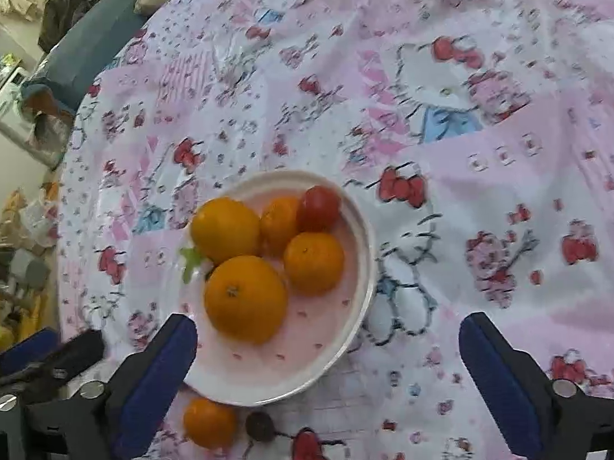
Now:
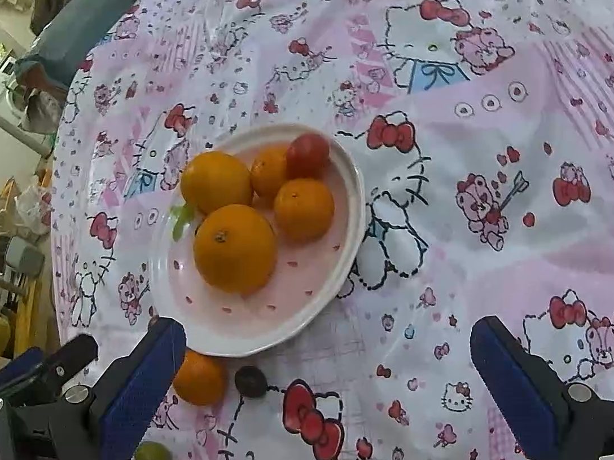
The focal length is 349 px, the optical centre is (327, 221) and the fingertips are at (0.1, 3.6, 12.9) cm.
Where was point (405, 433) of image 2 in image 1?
out of view
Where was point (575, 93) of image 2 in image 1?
[588, 146]
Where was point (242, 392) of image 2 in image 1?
[252, 436]
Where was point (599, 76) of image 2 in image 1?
[612, 127]
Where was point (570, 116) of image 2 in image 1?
[583, 171]
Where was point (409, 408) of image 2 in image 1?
out of view
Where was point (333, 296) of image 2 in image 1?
[342, 352]
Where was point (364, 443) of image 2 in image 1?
out of view
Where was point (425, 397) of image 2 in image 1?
[428, 450]
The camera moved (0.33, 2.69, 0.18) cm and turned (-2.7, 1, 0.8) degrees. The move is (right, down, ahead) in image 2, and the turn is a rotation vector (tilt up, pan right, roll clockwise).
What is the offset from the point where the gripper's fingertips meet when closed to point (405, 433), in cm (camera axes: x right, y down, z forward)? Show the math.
Same point in image 1: out of view, so can't triangulate
Estimated depth ≈ 16.2 cm
Right of the camera ≈ 4.3 cm
Down from the camera ≈ 11.6 cm
Offset = (right, down, depth) − fingertips = (4.3, 11.6, 16.2) − (0.1, 3.6, 12.9) = (4.2, 8.0, 3.3) cm
If I closed now, would that point be between the fingertips? no
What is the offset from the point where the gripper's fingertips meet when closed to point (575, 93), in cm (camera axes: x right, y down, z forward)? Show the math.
Same point in image 1: (588, 146)
Lens distortion: too large to triangulate
Estimated depth ≈ 19.6 cm
Right of the camera ≈ 18.3 cm
Down from the camera ≈ -9.4 cm
Offset = (right, down, depth) − fingertips = (18.3, -9.4, 19.6) − (0.1, 3.6, 12.9) = (18.2, -13.0, 6.7) cm
If I closed now, would that point be between the fingertips? no
